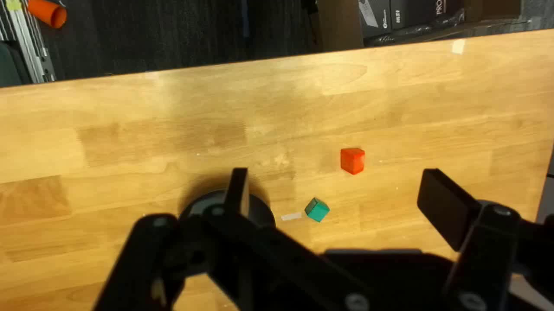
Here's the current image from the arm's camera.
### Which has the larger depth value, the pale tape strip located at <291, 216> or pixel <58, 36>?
Pixel <58, 36>.

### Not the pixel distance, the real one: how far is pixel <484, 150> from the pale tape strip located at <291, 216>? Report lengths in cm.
41.5 cm.

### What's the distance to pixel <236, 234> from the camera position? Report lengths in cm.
9.7 cm.

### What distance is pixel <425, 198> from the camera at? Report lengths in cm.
15.7 cm.

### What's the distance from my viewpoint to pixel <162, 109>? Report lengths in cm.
52.4 cm.

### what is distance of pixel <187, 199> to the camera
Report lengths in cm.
57.8 cm.

